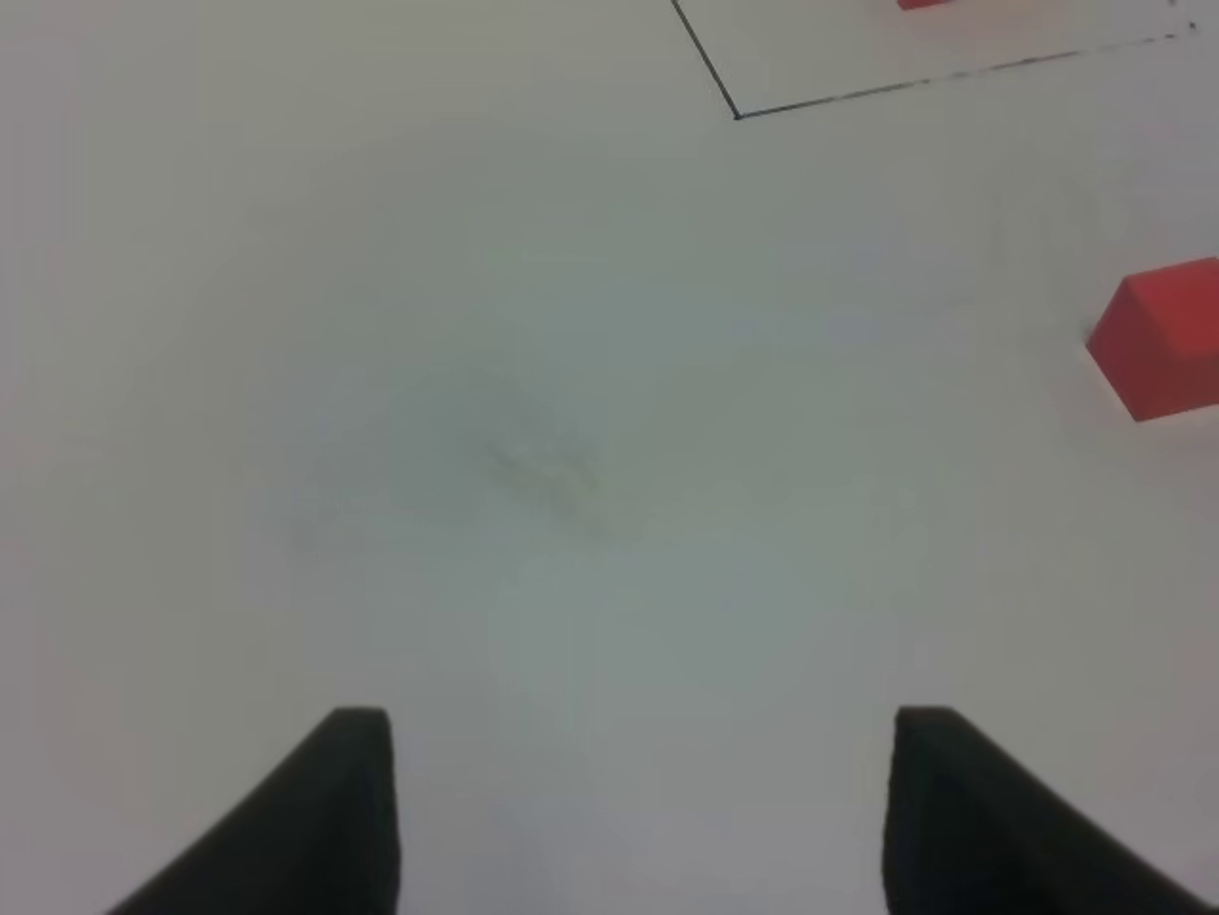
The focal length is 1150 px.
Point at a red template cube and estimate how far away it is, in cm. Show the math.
Location: (1153, 344)
Opposite edges: (1153, 271), (1153, 416)
Apparent size = 416 - 271 = 145 px
Real size ~ 5.4 cm
Depth = focal length * real size / apparent size = 1150 * 5.4 / 145 = 42.8 cm
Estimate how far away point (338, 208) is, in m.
0.494
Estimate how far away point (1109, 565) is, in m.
0.404
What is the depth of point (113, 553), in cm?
39.3
